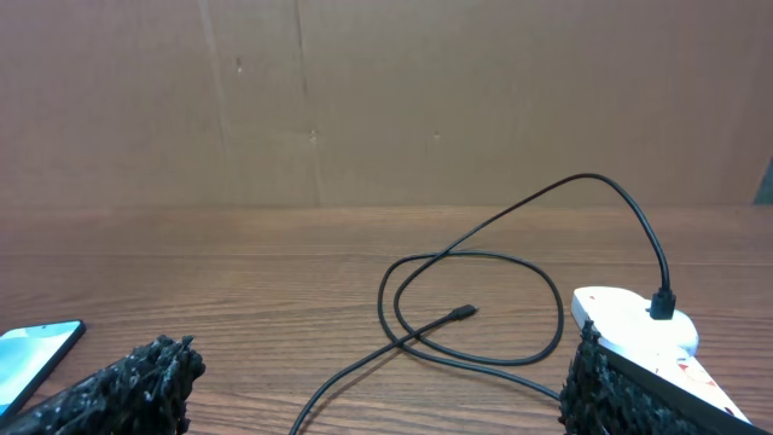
- If the box drawn around the black plug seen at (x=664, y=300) is expanded until it covers the phone too, which vertical edge of the box stays where it was, the right or left one?
- Right.
- Does the black plug appear somewhere other than right of the photo's centre?
- No.
- If one arm comes in from the left edge of the photo and another from the right, which arm is farther from the phone, right or left?
- Right.
